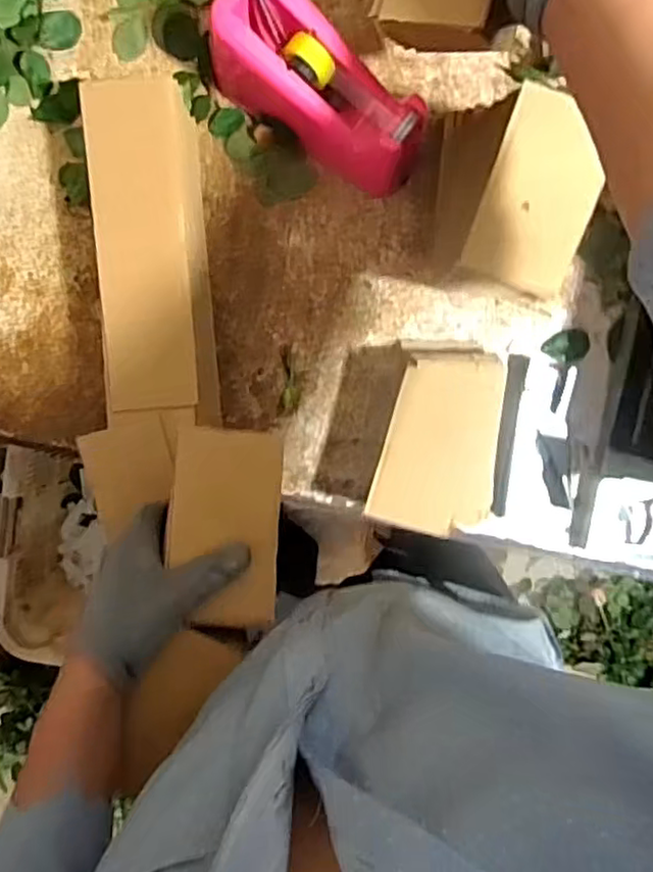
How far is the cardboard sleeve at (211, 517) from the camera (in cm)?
48.8
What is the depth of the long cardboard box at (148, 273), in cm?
59.4
